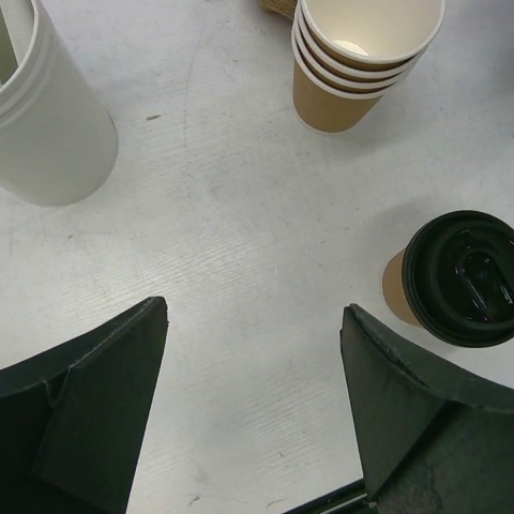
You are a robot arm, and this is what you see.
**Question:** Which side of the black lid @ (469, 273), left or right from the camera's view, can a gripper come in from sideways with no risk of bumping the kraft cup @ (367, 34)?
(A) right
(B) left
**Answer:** (A)

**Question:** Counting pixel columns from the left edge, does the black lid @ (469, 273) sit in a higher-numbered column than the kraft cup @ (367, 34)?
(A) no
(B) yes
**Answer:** (B)

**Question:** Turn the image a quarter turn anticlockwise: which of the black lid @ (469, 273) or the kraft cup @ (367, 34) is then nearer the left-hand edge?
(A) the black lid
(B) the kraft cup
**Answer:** (B)

